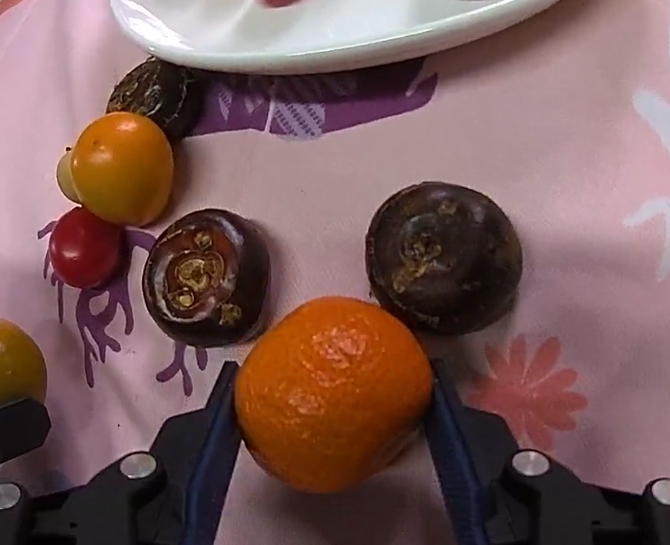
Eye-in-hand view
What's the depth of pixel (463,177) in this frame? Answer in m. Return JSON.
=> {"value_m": 0.145}
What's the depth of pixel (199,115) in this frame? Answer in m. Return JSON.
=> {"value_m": 0.185}
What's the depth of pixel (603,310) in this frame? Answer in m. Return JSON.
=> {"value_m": 0.122}
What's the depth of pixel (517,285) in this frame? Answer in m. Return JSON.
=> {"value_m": 0.122}
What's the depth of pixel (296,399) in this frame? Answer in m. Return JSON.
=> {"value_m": 0.097}
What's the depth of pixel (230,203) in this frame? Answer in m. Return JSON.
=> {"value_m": 0.168}
